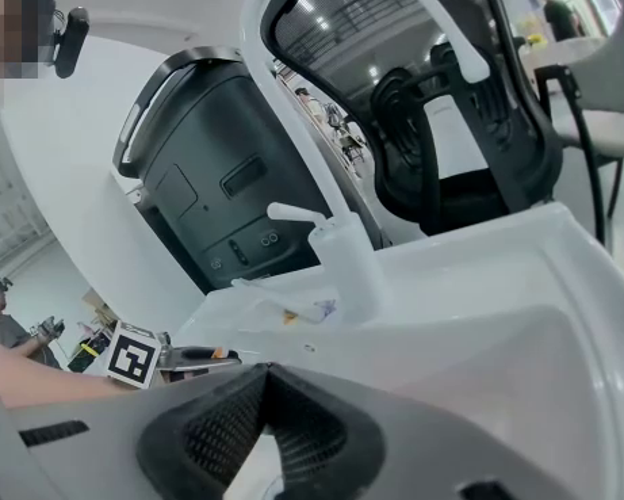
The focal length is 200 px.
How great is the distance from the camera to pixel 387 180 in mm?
559

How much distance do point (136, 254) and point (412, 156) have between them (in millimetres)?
812

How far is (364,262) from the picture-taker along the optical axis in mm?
199

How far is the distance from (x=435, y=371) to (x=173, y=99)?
0.688 meters

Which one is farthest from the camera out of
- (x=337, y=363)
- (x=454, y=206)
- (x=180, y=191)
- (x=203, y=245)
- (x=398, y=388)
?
(x=203, y=245)

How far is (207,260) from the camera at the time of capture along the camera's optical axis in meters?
0.601

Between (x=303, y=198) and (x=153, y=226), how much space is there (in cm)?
53.3

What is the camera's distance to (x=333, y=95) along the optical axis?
45.4 centimetres

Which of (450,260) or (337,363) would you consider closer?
(450,260)

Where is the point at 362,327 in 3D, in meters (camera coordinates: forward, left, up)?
(0.227, -0.059, -0.087)

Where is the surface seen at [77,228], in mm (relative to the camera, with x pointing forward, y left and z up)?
(339, 631, 79)

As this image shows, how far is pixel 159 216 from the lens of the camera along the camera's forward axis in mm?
583

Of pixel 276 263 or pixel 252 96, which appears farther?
pixel 276 263

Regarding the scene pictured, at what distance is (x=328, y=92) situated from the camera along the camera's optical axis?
17.82 inches

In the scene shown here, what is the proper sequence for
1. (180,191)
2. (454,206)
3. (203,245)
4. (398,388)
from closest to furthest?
(398,388), (454,206), (180,191), (203,245)

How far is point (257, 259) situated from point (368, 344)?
0.387 metres

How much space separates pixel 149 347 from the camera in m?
0.184

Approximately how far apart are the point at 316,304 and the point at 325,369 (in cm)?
9.3

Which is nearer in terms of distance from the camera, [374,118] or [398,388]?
[398,388]

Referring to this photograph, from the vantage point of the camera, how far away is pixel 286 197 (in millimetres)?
453

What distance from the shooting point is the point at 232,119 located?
1.266 feet

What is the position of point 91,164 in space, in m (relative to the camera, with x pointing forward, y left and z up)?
(0.382, 0.650, 0.289)

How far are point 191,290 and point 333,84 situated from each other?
2.350 feet
